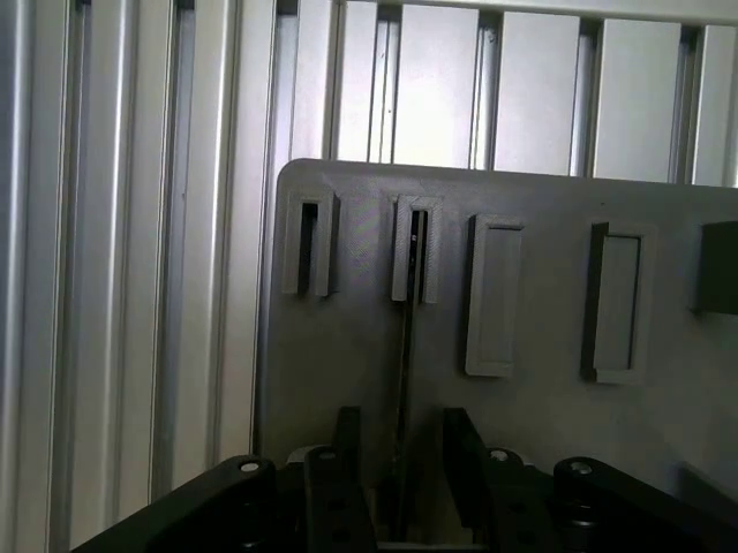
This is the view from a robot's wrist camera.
Estimate how far from the lens the table at (x=151, y=230) is.
approximately 17.8 cm
Length of the straight line joining the point at (x=700, y=103) and the table at (x=151, y=230)?
approximately 22.2 cm
What's the distance from my viewpoint to the grey holder plate at (x=347, y=347)?
approximately 17.1 cm
Is the point at (x=731, y=264) less than 9 cm from the camera?
no
the depth at the point at (x=605, y=340)?
approximately 16.4 cm
How far from the camera would you say the point at (x=518, y=403) is?
approximately 17.1 cm
Estimate depth: the point at (x=700, y=103).
approximately 17.7 cm
Could you tell me how far apart the point at (x=518, y=403) and the grey holder plate at (x=347, y=347) really are?
approximately 6.8 cm
